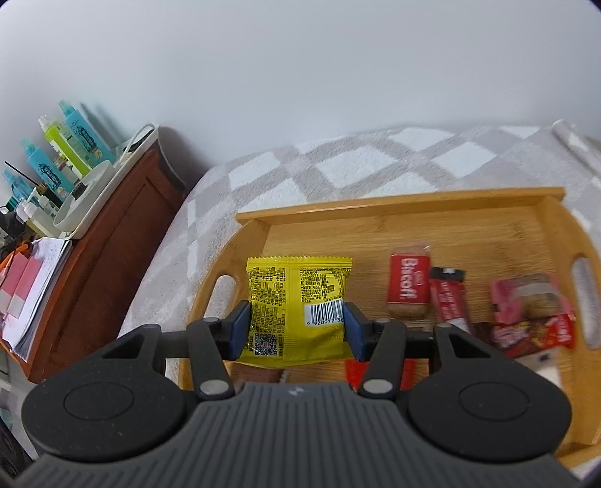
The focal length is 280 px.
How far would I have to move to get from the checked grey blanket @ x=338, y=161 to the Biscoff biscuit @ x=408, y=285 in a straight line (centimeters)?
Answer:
23.4 centimeters.
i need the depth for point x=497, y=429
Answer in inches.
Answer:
1.4 inches.
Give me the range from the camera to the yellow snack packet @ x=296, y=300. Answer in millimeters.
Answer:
137 millimeters.
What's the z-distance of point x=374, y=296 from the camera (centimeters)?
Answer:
22.5 centimeters.
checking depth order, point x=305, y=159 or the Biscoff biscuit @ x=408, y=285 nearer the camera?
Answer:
The Biscoff biscuit @ x=408, y=285.
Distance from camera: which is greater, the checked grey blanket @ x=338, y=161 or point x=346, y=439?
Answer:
The checked grey blanket @ x=338, y=161.
